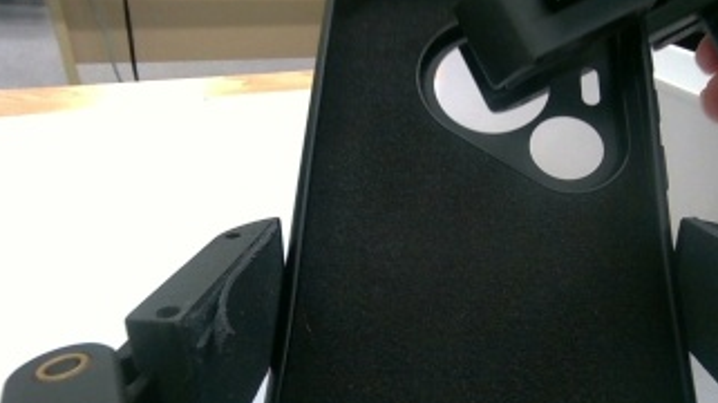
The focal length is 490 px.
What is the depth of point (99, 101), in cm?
37.0
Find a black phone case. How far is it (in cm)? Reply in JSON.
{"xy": [482, 372], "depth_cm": 8.1}
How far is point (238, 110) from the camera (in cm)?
35.1
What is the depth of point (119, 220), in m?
0.231
